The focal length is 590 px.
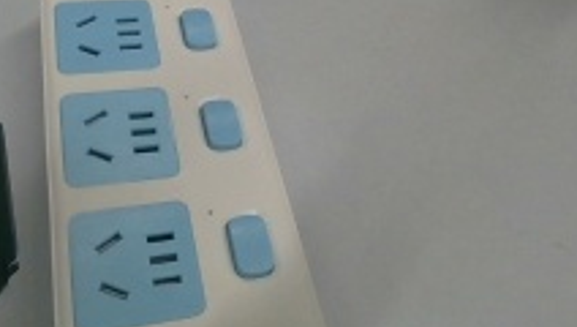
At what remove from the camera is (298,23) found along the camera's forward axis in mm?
265

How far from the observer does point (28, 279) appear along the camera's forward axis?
0.600ft

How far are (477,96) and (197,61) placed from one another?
0.130 meters

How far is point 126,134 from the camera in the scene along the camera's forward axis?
183mm

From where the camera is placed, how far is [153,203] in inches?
6.85

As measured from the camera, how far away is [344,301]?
20.3 centimetres

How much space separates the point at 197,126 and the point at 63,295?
0.216ft

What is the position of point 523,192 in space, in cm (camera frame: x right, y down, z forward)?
(9.3, 1.1, 24.3)

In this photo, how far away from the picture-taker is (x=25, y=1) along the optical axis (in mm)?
237

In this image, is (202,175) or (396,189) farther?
(396,189)

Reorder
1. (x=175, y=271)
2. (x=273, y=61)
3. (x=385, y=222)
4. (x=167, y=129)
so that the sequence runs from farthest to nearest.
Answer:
(x=273, y=61) → (x=385, y=222) → (x=167, y=129) → (x=175, y=271)

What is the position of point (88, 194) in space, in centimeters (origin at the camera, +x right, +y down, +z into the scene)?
(-5.9, 0.9, 17.1)

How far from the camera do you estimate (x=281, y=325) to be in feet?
0.539

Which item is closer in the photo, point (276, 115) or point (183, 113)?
point (183, 113)

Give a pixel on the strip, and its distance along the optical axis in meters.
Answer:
[172, 197], 0.176 meters

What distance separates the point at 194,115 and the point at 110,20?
0.050 meters

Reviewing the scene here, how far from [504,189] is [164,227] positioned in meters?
0.140

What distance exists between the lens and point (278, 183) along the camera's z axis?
187 millimetres
